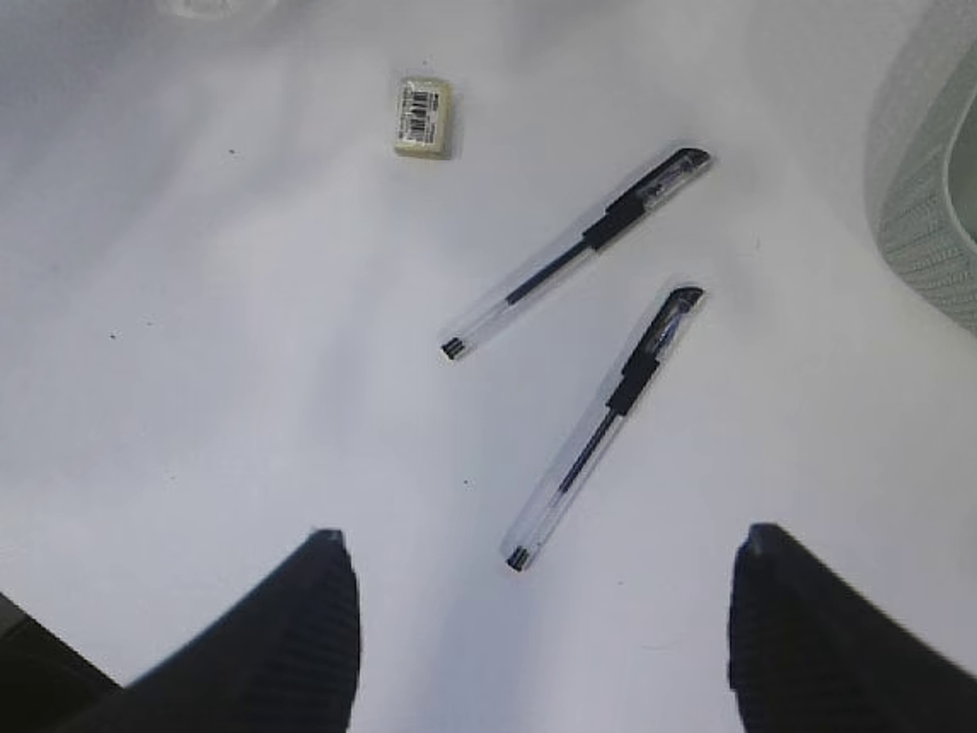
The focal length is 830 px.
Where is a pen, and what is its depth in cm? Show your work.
Pixel: (566, 476)
Edges: (509, 564), (689, 287)
Size in pixels = sqrt((689 - 509)^2 + (564 - 287)^2) = 330 px
Real size ≈ 14.9 cm
Depth = focal length * real size / size in pixels = 830 * 14.9 / 330 = 37.5 cm
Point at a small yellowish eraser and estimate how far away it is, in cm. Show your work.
Pixel: (422, 94)
Edges: (420, 155), (426, 79)
Size in pixels = sqrt((426 - 420)^2 + (155 - 79)^2) = 76 px
Real size ≈ 3.6 cm
Depth = focal length * real size / size in pixels = 830 * 3.6 / 76 = 39.3 cm
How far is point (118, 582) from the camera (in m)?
0.372
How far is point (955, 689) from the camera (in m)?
0.077
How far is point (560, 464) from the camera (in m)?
0.378
